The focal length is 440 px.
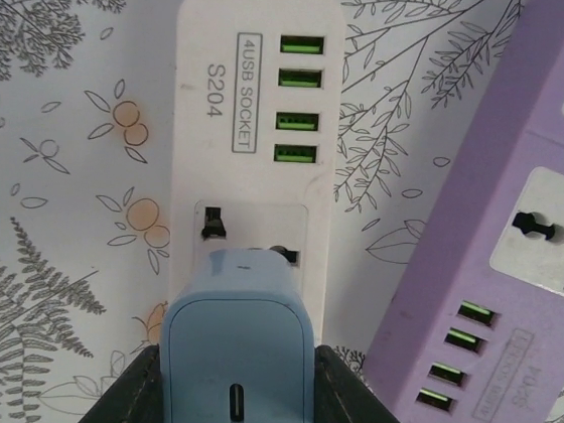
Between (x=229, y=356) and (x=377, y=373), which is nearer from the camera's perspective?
(x=229, y=356)

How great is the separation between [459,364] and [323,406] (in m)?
0.088

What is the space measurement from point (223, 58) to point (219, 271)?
0.065m

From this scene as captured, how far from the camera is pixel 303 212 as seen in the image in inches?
5.24

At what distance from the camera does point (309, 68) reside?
128 mm

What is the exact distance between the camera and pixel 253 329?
0.249ft

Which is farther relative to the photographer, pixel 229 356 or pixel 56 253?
pixel 56 253

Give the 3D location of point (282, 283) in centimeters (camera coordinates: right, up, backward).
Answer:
(0.0, -1.4, -8.5)

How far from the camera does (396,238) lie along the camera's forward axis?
0.170 m

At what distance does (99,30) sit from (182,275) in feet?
0.299

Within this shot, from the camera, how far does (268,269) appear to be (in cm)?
9.6

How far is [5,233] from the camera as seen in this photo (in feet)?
0.498

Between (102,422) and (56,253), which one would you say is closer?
(102,422)

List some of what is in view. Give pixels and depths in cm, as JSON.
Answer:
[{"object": "blue charger plug", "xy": [238, 338], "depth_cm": 7.6}, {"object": "white USB power strip", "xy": [261, 92], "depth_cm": 12.7}]

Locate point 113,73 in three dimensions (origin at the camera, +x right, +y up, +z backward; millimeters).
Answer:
(-60, 49, -149)

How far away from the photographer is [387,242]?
0.170 metres

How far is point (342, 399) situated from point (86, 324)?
126 millimetres

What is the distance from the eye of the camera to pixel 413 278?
0.164m
